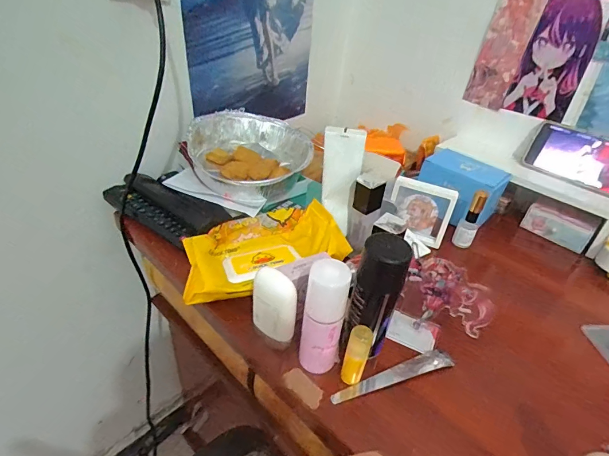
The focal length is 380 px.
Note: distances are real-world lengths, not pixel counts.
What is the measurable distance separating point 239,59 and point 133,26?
172mm

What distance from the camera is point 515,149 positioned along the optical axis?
0.671 m

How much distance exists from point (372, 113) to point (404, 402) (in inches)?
26.63

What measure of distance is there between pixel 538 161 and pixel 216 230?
0.543 metres

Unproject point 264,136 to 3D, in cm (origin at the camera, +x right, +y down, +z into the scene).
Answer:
(-6.9, -15.8, 65.0)

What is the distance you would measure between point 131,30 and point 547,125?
2.182ft

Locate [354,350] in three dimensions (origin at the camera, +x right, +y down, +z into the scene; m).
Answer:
(0.048, 0.117, 0.358)

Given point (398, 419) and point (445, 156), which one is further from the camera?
point (445, 156)

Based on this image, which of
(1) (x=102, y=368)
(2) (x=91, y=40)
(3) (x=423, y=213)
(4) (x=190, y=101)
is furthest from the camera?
(1) (x=102, y=368)

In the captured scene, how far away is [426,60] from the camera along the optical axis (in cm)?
83.3

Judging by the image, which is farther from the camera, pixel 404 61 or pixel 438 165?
pixel 404 61

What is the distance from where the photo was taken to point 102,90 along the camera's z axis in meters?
0.511

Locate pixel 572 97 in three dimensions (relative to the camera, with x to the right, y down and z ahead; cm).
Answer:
(42.6, -20.8, 59.9)

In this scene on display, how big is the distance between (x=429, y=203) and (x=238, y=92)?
1.276 ft

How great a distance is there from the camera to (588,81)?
1.900 feet

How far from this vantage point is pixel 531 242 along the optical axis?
0.641 metres

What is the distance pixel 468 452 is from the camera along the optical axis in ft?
1.127

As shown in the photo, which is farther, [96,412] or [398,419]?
[96,412]

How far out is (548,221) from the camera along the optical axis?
0.606 meters

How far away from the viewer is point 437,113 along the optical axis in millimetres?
854

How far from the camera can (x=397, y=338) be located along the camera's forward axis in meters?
0.436

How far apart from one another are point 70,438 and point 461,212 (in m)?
0.920

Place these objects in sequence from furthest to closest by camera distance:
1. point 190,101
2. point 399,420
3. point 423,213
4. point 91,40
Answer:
1. point 190,101
2. point 423,213
3. point 91,40
4. point 399,420
